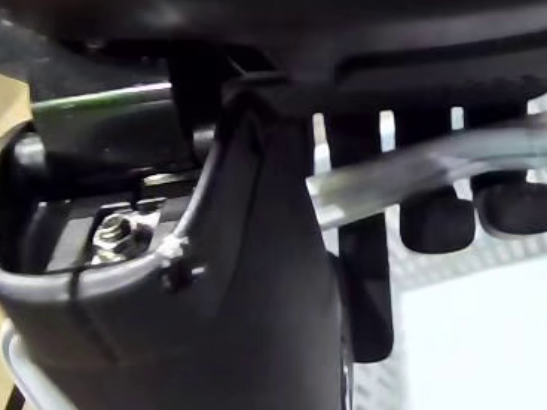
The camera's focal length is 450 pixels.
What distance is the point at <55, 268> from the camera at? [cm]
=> approximately 5.6 centimeters
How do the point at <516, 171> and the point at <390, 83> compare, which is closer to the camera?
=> the point at <390, 83>
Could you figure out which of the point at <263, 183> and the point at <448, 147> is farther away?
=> the point at <448, 147>
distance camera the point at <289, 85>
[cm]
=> approximately 6.2 centimeters
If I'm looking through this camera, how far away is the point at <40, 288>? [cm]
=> approximately 5.1 centimeters
